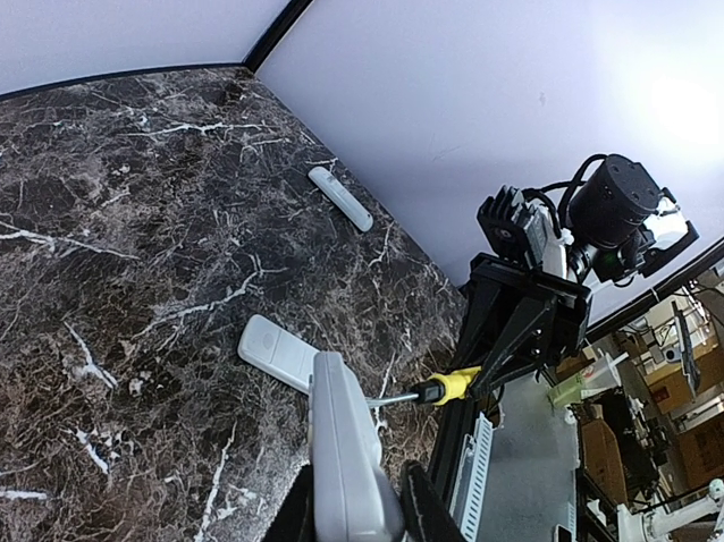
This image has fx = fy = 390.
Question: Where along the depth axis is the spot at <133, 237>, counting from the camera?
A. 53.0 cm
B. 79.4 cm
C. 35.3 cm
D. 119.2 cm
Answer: C.

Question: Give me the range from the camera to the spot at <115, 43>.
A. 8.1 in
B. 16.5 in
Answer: B.

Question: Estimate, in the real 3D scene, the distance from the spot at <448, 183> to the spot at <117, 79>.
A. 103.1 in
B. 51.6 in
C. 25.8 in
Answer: C.

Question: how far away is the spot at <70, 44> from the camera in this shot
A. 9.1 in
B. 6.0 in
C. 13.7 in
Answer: C.

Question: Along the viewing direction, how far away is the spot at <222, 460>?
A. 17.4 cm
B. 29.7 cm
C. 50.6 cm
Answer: B.

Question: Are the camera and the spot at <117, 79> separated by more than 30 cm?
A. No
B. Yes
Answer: B.

